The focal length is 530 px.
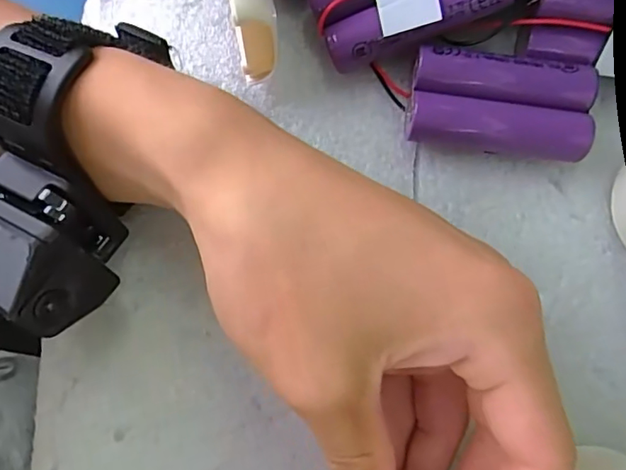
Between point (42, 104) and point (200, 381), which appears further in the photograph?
point (200, 381)

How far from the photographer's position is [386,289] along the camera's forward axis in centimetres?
12.2

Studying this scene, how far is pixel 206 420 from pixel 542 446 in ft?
0.370

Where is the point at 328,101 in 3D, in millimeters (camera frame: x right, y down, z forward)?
(6, -52, 208)

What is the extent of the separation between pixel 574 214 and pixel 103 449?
193 mm

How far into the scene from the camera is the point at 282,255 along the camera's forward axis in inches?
4.88

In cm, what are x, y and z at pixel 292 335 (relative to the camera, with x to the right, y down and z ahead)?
(-0.5, 2.4, 12.6)

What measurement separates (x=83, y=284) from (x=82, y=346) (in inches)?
1.70

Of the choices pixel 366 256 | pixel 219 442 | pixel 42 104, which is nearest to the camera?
pixel 366 256

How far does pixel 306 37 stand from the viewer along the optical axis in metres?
0.213

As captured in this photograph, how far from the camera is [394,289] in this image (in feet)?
0.401

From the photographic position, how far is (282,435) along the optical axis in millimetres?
188

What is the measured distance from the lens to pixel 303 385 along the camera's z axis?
126mm

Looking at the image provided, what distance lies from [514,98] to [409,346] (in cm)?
11.3

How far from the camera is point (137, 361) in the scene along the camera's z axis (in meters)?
0.192

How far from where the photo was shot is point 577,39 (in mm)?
193

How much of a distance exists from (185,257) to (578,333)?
0.485ft

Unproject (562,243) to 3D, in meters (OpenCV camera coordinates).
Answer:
(0.095, 0.003, 0.202)

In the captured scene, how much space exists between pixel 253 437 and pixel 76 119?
12.0 centimetres

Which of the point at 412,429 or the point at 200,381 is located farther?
the point at 200,381

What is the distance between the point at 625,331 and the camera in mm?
196

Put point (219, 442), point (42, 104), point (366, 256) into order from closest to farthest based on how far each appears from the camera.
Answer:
point (366, 256)
point (42, 104)
point (219, 442)
